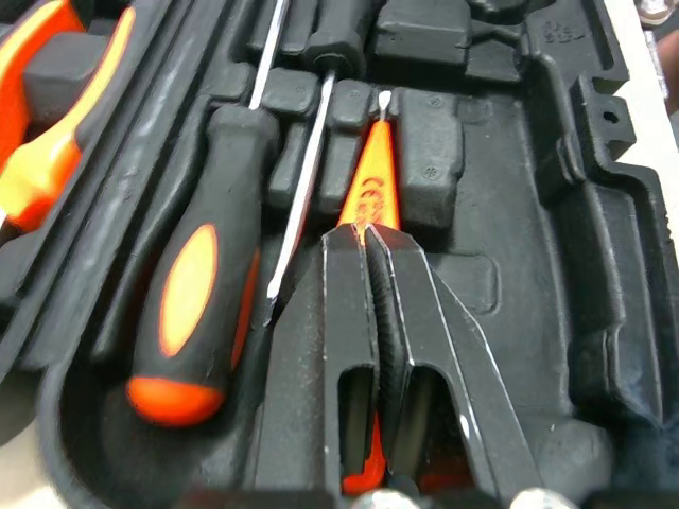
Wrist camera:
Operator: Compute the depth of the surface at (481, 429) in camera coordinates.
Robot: 2.1 inches from the camera.
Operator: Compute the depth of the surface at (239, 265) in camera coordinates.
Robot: 3.8 inches from the camera.
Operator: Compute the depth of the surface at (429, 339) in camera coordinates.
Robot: 2.4 inches from the camera.
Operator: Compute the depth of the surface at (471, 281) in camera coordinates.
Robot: 4.8 inches from the camera.
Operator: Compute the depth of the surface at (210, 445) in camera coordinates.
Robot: 3.6 inches from the camera.
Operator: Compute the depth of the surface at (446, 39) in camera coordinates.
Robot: 6.0 inches from the camera.
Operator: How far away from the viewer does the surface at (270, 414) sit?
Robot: I'd estimate 2.1 inches.
